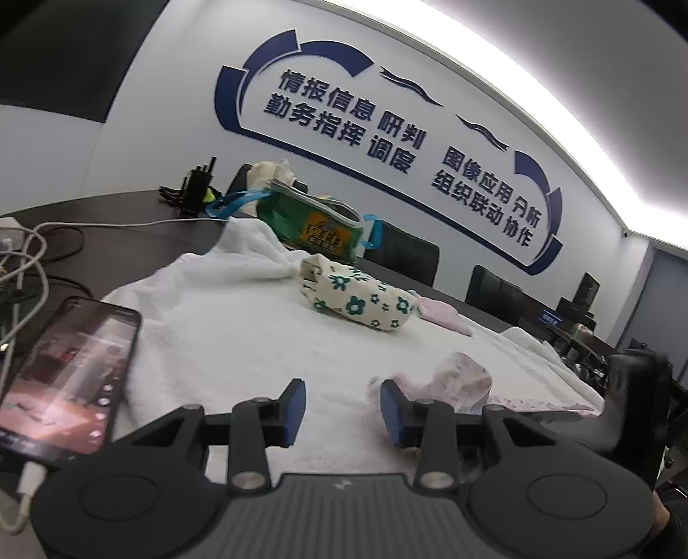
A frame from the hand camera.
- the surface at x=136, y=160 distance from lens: 7 feet
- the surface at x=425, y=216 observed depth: 10 feet
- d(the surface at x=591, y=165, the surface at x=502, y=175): 5 feet
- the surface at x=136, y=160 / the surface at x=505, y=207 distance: 12 feet
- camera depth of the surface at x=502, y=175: 9 feet
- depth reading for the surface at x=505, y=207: 10 feet
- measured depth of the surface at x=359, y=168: 9 feet
